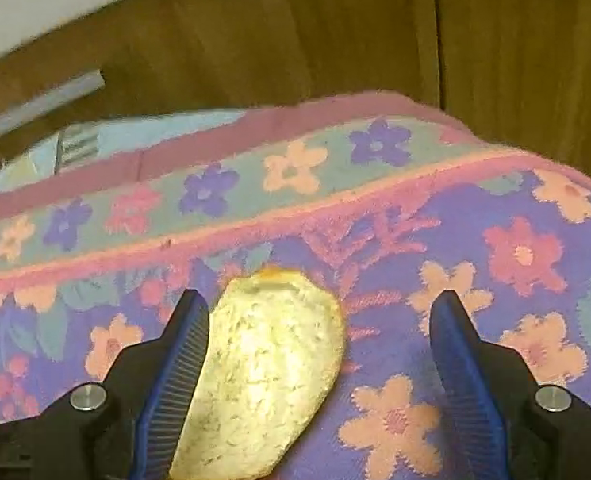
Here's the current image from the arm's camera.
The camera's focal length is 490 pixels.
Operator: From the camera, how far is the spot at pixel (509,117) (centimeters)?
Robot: 40.5 centimeters
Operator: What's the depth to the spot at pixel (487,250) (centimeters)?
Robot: 15.5 centimeters
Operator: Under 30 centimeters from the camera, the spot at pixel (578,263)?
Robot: Yes
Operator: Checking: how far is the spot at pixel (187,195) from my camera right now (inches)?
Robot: 8.3 inches
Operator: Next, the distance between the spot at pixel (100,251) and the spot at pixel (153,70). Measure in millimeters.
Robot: 139 millimeters
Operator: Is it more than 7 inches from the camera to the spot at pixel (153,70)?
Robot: Yes
